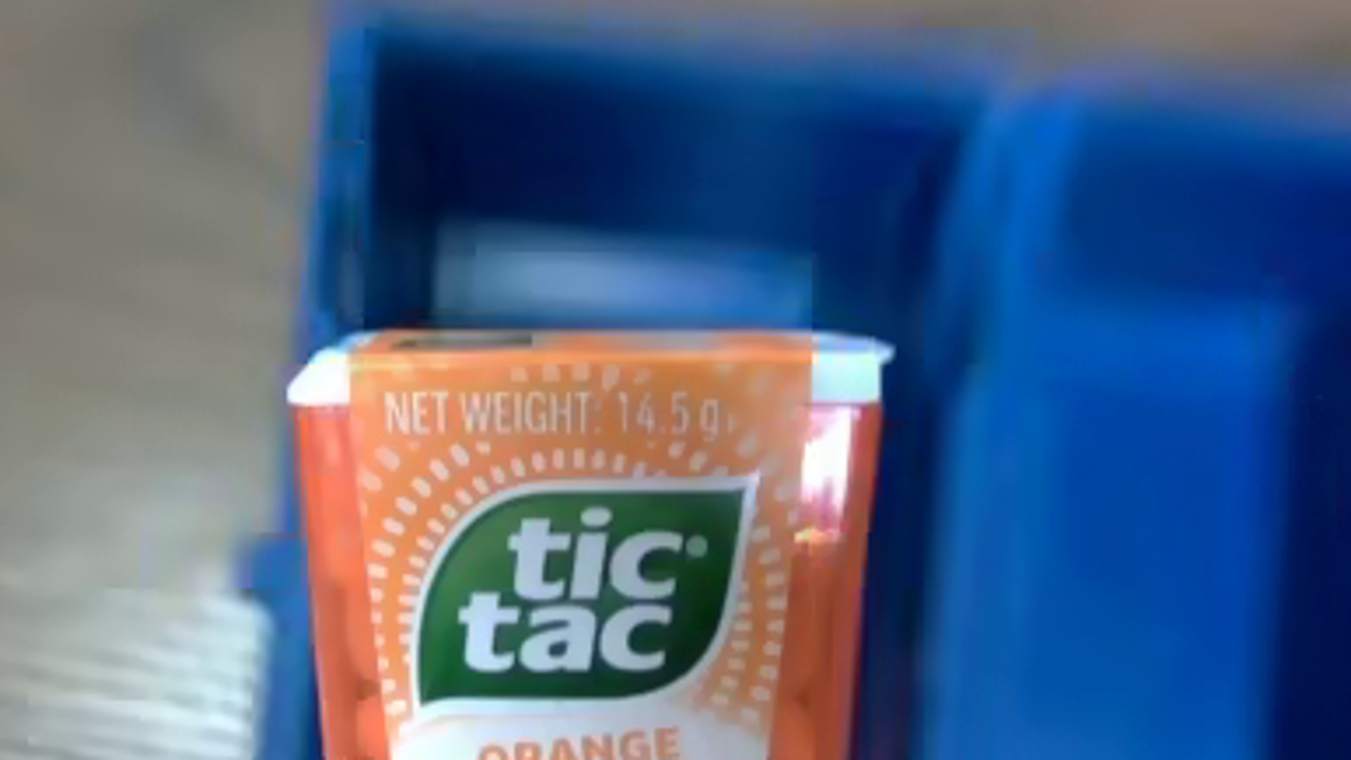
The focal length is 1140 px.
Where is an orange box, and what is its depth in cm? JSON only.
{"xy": [582, 492], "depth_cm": 7.0}
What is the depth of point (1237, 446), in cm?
24.8
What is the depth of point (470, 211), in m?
0.23
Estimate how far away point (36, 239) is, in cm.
24.0
